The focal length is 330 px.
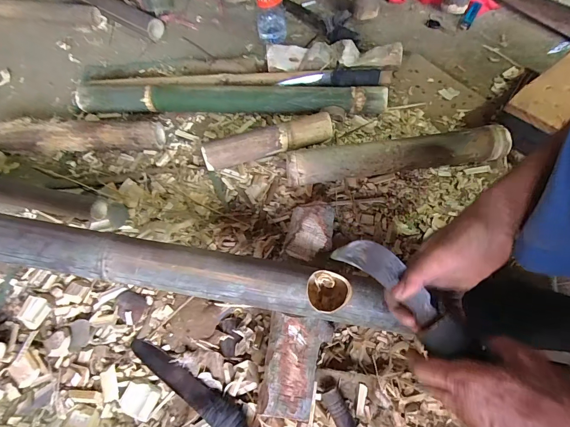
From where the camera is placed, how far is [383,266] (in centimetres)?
37.6

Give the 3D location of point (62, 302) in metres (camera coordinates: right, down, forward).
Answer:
(-0.383, 0.154, 0.567)

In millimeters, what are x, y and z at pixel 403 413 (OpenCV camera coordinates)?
(170, 287, 472)

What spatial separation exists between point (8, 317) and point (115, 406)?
10.08 inches

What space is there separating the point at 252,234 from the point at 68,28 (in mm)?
777

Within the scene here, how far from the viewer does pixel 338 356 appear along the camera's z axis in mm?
502

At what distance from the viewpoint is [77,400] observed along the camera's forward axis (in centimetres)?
49.9

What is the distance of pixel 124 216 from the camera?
630 millimetres

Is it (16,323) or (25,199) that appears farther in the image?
(25,199)

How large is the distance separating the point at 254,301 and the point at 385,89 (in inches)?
19.52

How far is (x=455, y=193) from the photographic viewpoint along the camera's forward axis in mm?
626

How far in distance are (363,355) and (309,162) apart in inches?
13.00

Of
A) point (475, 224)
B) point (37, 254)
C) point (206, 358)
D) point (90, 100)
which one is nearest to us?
point (475, 224)

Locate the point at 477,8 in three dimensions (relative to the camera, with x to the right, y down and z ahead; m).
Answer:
(0.472, -0.505, 0.810)

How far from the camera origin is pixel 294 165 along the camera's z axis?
58.9 centimetres

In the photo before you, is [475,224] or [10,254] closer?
[475,224]

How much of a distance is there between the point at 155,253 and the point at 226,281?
0.348 ft

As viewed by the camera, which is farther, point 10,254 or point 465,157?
point 465,157

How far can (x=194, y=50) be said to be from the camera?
2.714ft

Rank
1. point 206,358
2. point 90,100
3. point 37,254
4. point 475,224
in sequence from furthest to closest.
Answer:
1. point 90,100
2. point 206,358
3. point 37,254
4. point 475,224

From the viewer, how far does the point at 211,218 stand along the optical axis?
2.038 ft

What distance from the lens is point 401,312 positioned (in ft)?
1.207

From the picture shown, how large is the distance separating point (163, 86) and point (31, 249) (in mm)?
434
